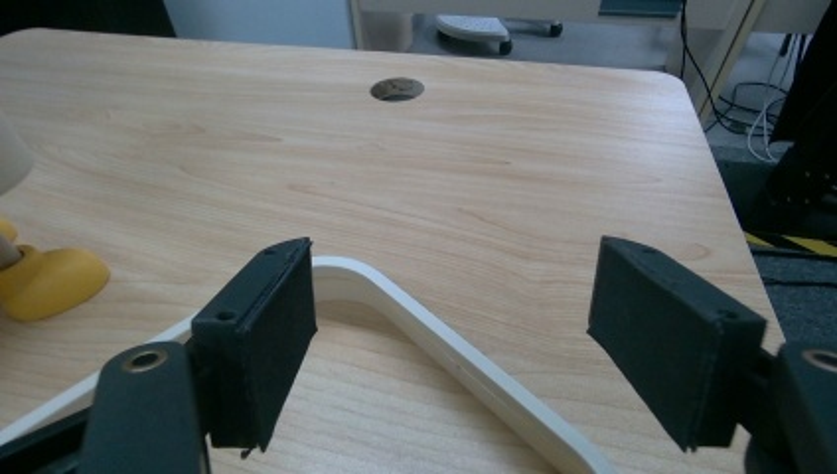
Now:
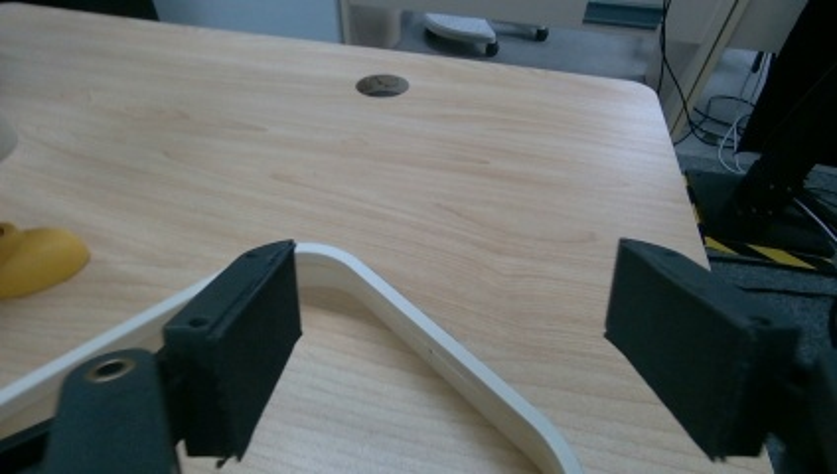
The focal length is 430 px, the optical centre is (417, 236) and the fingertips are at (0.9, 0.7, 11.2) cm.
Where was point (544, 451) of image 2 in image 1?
[584, 472]
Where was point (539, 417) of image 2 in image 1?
[576, 436]
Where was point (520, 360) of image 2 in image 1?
[554, 373]
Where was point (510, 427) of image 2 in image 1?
[546, 447]
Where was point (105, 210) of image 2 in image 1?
[124, 228]
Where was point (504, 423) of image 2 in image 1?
[540, 443]
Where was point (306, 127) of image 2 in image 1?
[322, 135]
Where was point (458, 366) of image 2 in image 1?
[487, 381]
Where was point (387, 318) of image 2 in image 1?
[411, 332]
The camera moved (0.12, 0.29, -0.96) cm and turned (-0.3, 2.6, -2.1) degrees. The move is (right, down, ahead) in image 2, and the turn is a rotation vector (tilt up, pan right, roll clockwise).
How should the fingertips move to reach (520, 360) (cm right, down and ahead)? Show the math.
Same point in image 1: (554, 373)
Lens distortion: small
With the camera's turn undone = (554, 373) rotated by (0.3, -2.6, 2.1) degrees = (528, 373)
Parallax in y = 373 - 360 = 13 px
Pixels from centre = 373 - 236 = 137 px
Depth = (focal length * move down - pixels from centre * move ahead) / parallax = (430 * 0.29 - 137 * (-0.96)) / 13 = (124.7 - (-131.52)) / 13 = 256.22 / 13 = 19.7 cm
Right of the camera = (x - centre x) * depth / focal length = (520 - 417) * 19.7 / 430 = 4.7 cm
Down from the camera = (y - centre y) * depth / focal length = (360 - 236) * 19.7 / 430 = 5.7 cm
From the fingertips = (right, down, depth) - fingertips = (4.7, 5.7, 19.7) - (0.9, 0.7, 11.2) = (3.8, 5.0, 8.5) cm
If I closed now, would that point be between the fingertips? no
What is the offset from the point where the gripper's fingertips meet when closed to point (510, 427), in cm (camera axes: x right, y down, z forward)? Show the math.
Same point in image 1: (546, 447)
Lens distortion: small
With the camera's turn undone = (546, 447) rotated by (0.3, -2.6, 2.1) degrees = (517, 446)
Parallax in y = 446 - 427 = 19 px
Pixels from centre = 446 - 236 = 210 px
Depth = (focal length * move down - pixels from centre * move ahead) / parallax = (430 * 0.29 - 210 * (-0.96)) / 19 = (124.7 - (-201.6)) / 19 = 326.3 / 19 = 17.2 cm
Right of the camera = (x - centre x) * depth / focal length = (510 - 417) * 17.2 / 430 = 3.7 cm
Down from the camera = (y - centre y) * depth / focal length = (427 - 236) * 17.2 / 430 = 7.6 cm
From the fingertips = (right, down, depth) - fingertips = (3.7, 7.6, 17.2) - (0.9, 0.7, 11.2) = (2.8, 6.9, 6.0) cm
If I closed now, would that point be between the fingertips? no
